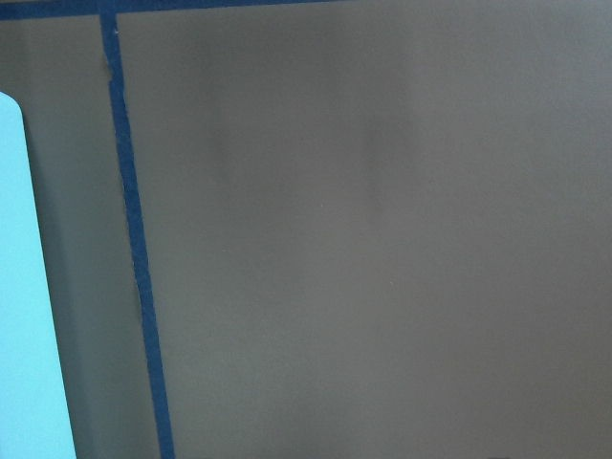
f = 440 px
What's the distance to pixel [542, 426] from the camera position? Answer in cm. Just the number.
34.7
What is the true 3D distance from pixel [542, 426] to pixel [149, 204]? Answer in cm. Just the number.
34.2
Tell me the distance between pixel [352, 418] and pixel [80, 397]. Answer in cm. Just the number.
19.3
Work out how far pixel [273, 185] is from pixel [280, 188]. Answer in cm. Just the number.
0.6
What's the distance from my viewpoint to pixel [149, 204]? Answer in cm. Just the number.
29.5
